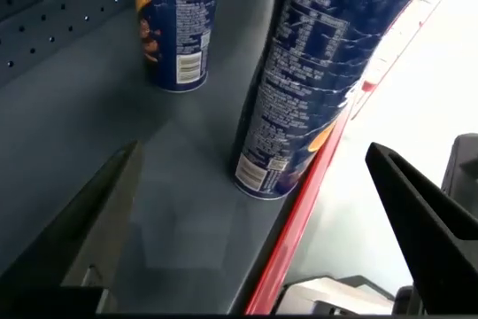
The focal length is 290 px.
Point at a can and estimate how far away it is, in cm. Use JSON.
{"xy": [175, 20], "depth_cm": 23.7}
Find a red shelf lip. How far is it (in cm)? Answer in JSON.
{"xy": [295, 226], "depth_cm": 24.8}
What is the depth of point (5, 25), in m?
0.260
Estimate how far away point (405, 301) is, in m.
0.478
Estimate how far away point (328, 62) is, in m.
0.140
